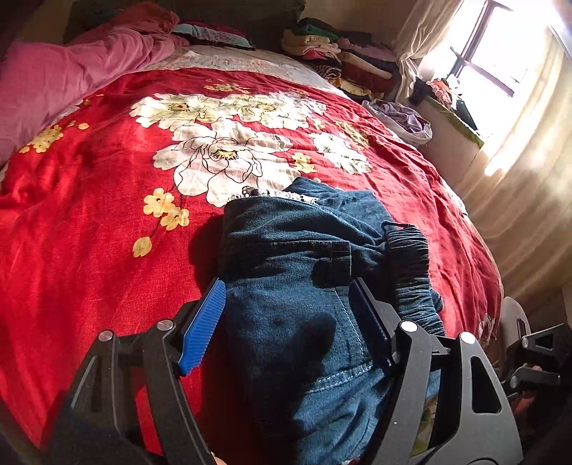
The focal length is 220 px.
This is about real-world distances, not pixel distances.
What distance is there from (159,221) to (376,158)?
0.37 metres

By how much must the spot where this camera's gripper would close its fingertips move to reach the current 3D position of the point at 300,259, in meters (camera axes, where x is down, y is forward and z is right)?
(-0.015, 0.009, 0.010)

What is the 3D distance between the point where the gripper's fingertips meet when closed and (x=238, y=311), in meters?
0.03

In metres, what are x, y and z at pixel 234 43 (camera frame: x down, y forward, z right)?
(-1.235, 1.060, -0.339)

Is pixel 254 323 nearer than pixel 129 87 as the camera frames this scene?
Yes

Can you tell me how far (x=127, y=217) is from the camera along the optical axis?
143 millimetres

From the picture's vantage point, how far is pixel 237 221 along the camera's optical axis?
0.500 feet

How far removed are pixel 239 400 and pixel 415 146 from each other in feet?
5.53

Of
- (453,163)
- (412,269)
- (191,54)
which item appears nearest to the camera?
(412,269)

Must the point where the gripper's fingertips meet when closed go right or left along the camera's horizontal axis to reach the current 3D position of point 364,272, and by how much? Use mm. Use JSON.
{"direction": "right", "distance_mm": 55}

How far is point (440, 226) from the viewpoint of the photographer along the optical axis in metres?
0.31

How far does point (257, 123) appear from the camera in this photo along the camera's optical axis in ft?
0.97

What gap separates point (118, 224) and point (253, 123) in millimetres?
231

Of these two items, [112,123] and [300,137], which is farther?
[300,137]

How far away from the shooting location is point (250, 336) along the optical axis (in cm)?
10.8

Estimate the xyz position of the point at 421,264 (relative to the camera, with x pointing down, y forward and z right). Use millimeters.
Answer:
(26, 137, 99)

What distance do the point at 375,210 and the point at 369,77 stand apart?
176.4 centimetres

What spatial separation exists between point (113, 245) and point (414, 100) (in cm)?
217.7

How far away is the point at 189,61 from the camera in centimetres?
59.1

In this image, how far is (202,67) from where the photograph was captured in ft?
1.83

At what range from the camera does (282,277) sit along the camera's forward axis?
5.22 inches

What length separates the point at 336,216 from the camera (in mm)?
165

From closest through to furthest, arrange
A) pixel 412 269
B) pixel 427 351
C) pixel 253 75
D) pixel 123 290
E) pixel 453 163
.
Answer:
pixel 427 351
pixel 123 290
pixel 412 269
pixel 253 75
pixel 453 163

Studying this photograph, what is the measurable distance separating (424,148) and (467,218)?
4.541ft

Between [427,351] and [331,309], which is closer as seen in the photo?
[427,351]

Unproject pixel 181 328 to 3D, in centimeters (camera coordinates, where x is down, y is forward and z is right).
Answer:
(4.0, 7.4, -4.1)

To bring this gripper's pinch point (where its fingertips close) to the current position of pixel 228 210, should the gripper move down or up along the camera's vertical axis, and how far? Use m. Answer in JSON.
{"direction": "up", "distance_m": 0.048}
